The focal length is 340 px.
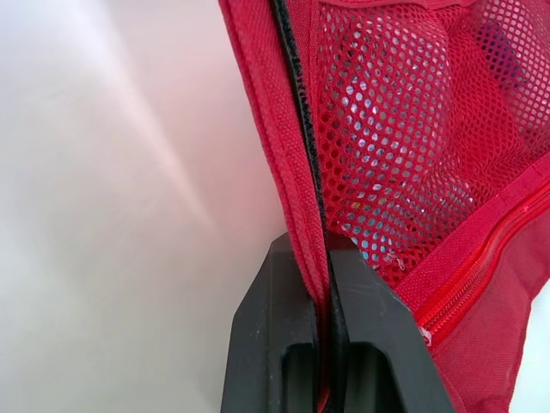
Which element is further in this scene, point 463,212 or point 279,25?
point 463,212

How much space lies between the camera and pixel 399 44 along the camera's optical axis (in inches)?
4.41

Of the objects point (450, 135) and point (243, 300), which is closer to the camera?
point (243, 300)

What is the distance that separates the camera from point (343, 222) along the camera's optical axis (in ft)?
0.33

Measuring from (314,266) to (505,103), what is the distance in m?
0.15

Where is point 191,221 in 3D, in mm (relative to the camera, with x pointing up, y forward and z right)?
(-4, 96, -25)

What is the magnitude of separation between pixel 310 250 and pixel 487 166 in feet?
0.38

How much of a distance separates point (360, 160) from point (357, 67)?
0.094 ft

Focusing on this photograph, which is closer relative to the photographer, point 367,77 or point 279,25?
point 279,25

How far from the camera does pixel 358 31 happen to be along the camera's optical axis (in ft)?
0.35

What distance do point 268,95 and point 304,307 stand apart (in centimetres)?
3.8

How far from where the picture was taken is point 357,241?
103mm

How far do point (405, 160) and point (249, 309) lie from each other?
3.01 inches

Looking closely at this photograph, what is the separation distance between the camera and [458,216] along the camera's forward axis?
0.12m

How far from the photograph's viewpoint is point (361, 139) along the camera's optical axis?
0.341ft

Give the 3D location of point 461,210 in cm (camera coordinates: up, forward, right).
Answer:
(-0.1, 12.4, 6.8)

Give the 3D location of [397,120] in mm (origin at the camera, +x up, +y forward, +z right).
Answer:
(29, 110, 39)

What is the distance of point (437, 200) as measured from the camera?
11.9 centimetres

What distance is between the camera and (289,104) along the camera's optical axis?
0.06 m

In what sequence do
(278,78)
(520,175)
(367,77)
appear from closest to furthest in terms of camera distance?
(278,78)
(367,77)
(520,175)

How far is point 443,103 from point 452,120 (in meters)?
0.01

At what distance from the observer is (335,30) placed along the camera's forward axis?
102 mm

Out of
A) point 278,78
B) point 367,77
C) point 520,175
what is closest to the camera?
point 278,78
